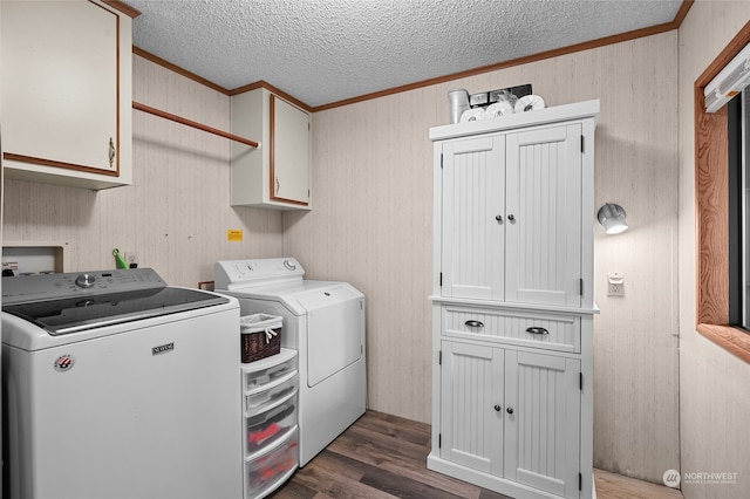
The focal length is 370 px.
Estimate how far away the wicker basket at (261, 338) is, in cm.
199.6
